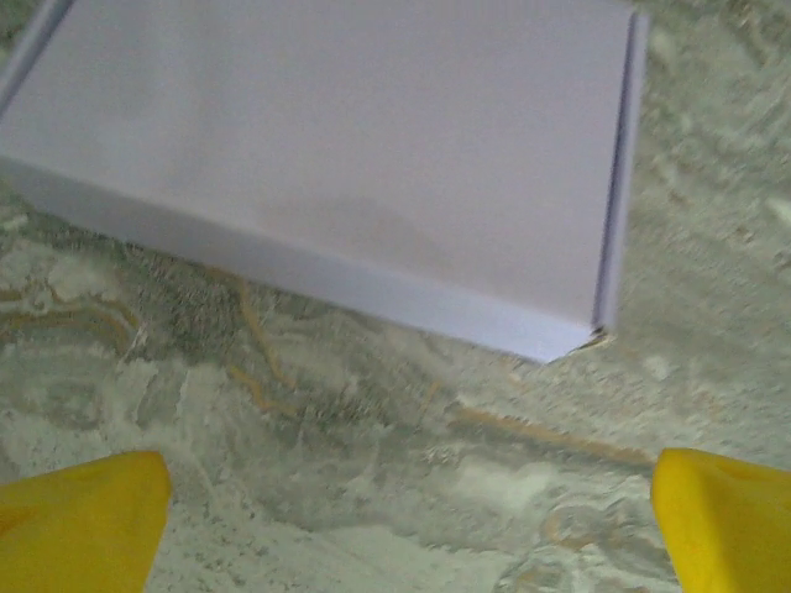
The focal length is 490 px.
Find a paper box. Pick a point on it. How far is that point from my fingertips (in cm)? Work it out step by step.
Where the fingertips would meet: at (408, 479), depth ≈ 9.3 cm
Paper box: at (334, 161), depth ≈ 15.4 cm
Ahead = object depth − fingertip depth = 15.4 − 9.3 = 6.1 cm
Right of the fingertips ≈ -2.3 cm
Down from the fingertips ≈ -7.8 cm
Total distance = √(ahead² + right² + down²) = √(6.1² + (-2.3)² + (-7.8)²) = 10.2 cm
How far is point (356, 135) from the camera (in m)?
0.157
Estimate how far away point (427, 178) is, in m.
0.157
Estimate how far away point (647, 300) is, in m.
0.206
